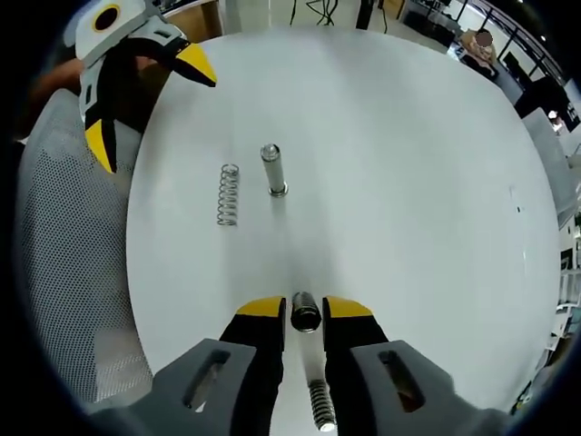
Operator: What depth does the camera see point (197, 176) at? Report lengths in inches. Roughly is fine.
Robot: 6
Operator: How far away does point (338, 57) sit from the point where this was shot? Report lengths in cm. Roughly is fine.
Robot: 23
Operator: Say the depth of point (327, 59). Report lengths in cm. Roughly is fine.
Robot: 23
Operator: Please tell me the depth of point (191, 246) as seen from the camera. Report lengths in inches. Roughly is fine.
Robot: 6
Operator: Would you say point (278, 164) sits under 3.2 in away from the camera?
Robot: no
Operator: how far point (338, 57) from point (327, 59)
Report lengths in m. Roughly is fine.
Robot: 0.02
